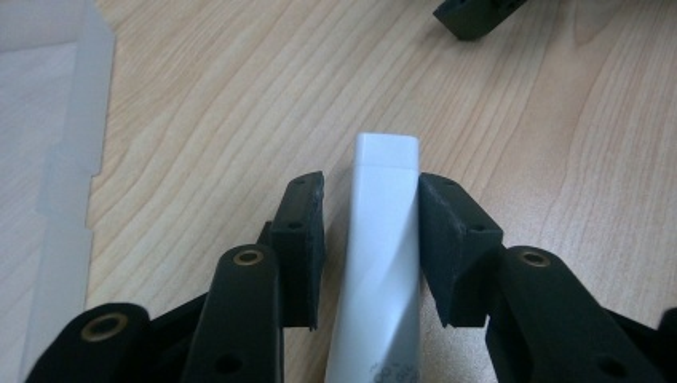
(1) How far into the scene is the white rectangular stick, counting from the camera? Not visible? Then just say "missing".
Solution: 3.2 inches
